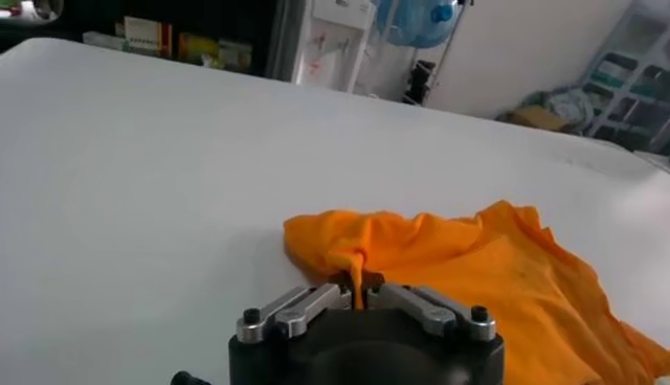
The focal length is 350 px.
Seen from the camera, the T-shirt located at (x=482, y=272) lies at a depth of 29 cm.
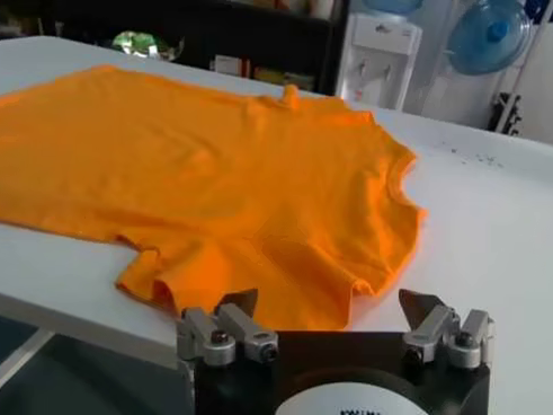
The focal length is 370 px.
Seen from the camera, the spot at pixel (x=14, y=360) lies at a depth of 97 cm.
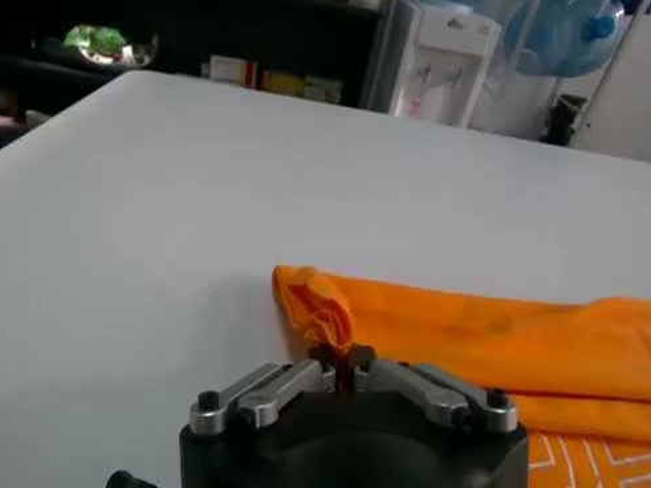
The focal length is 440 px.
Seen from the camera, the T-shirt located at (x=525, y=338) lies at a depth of 29 cm.
